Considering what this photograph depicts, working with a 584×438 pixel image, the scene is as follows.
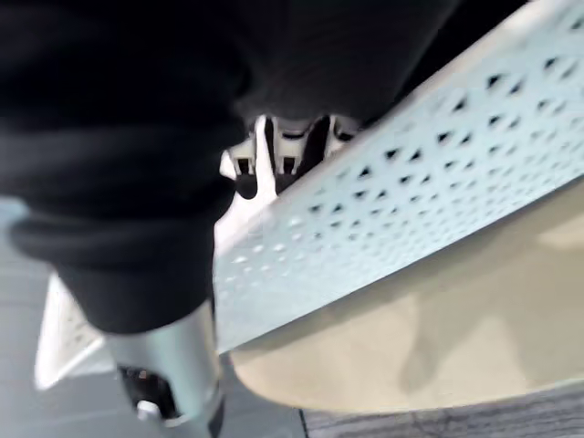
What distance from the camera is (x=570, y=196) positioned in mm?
129

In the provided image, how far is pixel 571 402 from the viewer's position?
0.375m

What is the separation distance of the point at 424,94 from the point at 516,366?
14.2 cm

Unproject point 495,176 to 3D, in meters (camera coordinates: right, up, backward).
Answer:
(0.082, 0.020, -0.107)

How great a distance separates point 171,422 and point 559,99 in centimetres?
15.5

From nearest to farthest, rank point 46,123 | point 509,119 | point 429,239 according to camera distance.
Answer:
point 46,123, point 509,119, point 429,239

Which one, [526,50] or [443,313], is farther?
[443,313]

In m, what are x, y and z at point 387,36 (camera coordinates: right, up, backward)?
(0.021, 0.040, -0.057)

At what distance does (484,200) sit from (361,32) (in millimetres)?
92

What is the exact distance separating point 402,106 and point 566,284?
4.57 inches

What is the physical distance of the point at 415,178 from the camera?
0.329ft

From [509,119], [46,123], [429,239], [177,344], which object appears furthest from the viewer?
[429,239]

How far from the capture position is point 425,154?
0.306 feet

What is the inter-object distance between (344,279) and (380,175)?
6.7 cm

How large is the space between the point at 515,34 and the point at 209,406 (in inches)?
5.15

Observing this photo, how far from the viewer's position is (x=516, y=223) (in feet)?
0.448

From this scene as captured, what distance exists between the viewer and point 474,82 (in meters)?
0.077

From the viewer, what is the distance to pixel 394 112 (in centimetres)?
8.0

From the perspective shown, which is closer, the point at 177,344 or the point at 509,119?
the point at 177,344

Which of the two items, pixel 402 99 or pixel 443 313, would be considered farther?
pixel 443 313

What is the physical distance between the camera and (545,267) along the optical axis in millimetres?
125

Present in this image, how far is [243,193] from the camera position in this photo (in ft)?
0.595

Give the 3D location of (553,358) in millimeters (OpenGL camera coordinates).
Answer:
(125, -60, -126)
